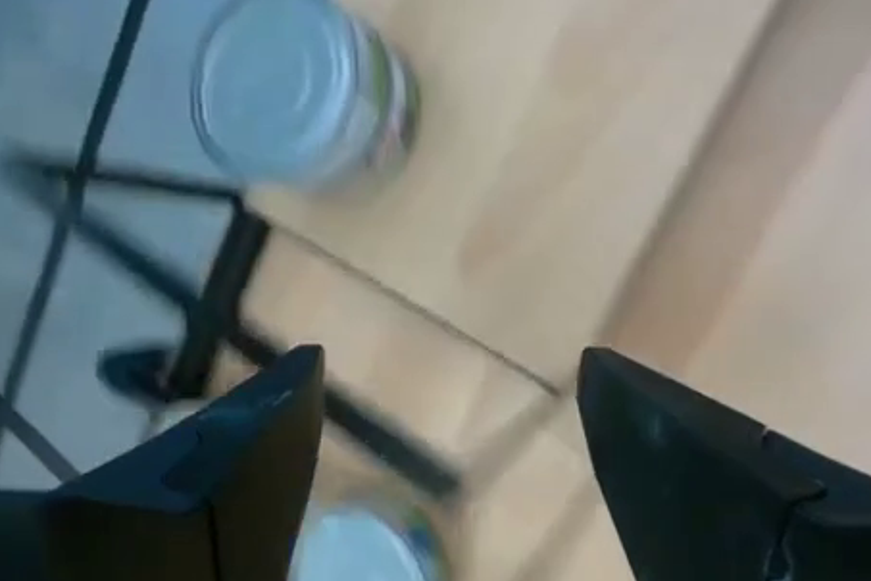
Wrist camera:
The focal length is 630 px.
Prompt: For alignment with the silver-topped can, is a rightward move of the end effector required?
Response: No

Prompt: In image space from the wrist cam, does the gripper go up or down toward the silver-topped can?
Response: Up

